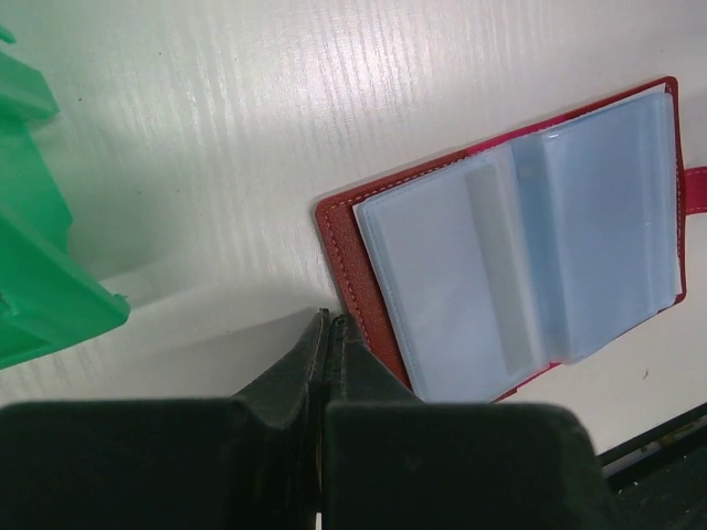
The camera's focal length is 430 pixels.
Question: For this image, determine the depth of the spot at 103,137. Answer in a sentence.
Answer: The estimated depth of the spot at 103,137 from the camera is 5 in.

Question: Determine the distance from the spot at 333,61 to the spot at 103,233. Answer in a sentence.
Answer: distance from the spot at 333,61 to the spot at 103,233 is roughly 3 in

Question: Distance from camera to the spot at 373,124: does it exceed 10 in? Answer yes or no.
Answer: no

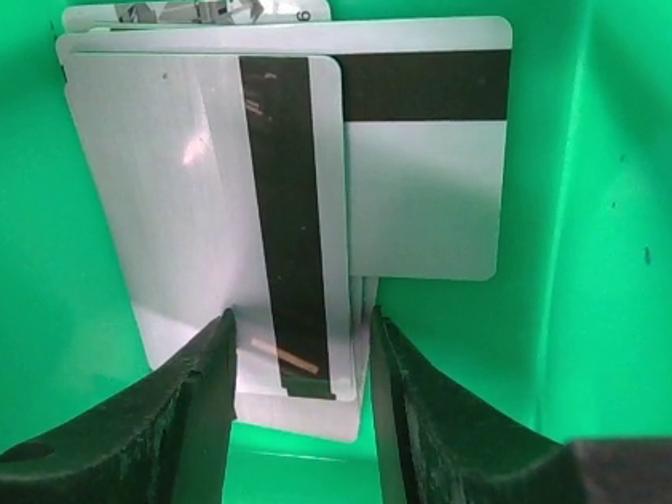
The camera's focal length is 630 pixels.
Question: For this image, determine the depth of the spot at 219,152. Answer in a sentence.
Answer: The estimated depth of the spot at 219,152 from the camera is 5 in.

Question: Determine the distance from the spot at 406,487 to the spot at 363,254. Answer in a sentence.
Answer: distance from the spot at 406,487 to the spot at 363,254 is roughly 2 in

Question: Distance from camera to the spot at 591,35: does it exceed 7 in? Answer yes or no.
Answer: no

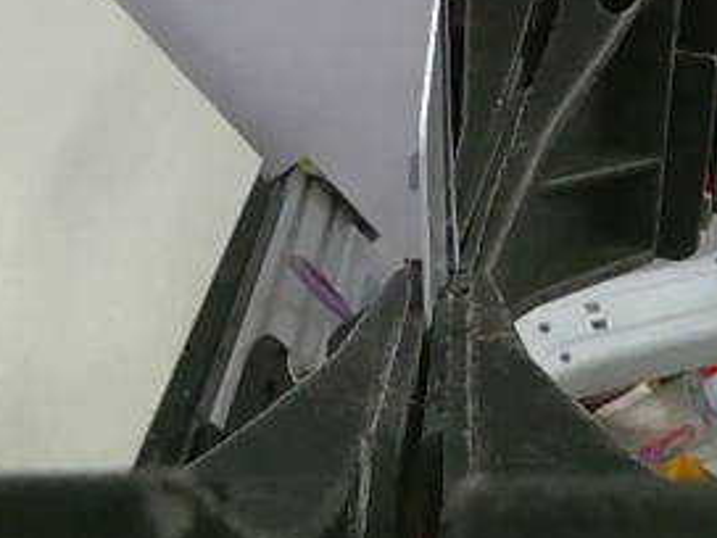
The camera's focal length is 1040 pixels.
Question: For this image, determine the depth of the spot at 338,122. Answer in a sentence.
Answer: The estimated depth of the spot at 338,122 from the camera is 31 in.

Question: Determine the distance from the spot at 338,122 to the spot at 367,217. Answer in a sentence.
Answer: distance from the spot at 338,122 to the spot at 367,217 is roughly 3 in

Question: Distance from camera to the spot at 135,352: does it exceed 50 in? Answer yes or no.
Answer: no

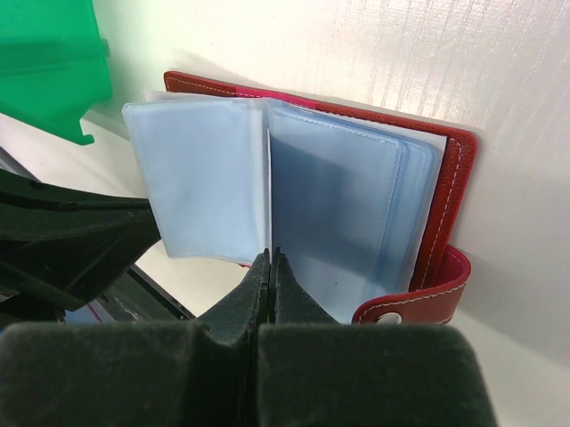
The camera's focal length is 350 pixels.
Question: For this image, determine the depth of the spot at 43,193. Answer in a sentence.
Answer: The estimated depth of the spot at 43,193 from the camera is 7 in.

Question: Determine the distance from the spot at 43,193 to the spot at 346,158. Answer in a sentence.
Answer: distance from the spot at 43,193 to the spot at 346,158 is roughly 6 in

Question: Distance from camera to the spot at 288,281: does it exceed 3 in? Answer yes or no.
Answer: yes

